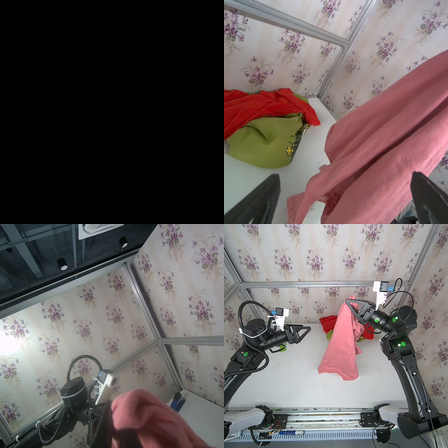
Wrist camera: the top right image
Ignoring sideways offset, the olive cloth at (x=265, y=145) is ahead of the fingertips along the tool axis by 26.5 cm.
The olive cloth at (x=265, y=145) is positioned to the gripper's left.
